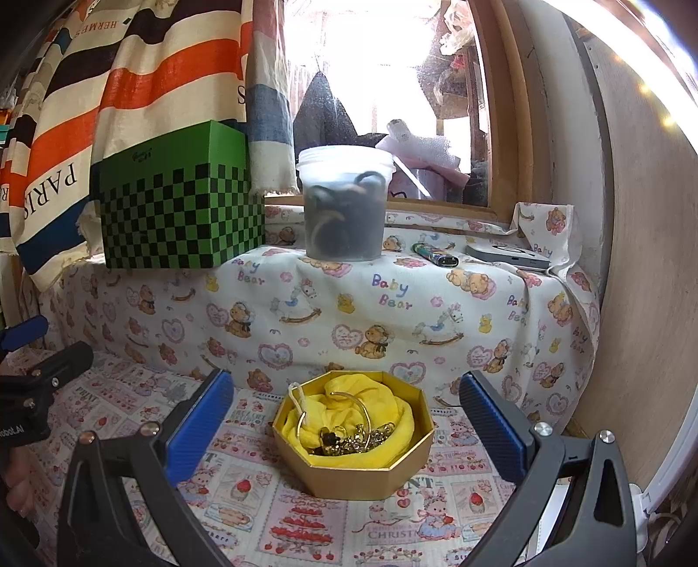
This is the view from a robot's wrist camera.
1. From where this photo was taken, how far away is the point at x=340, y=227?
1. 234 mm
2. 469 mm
1.
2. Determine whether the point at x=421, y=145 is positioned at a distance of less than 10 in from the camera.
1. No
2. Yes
1.
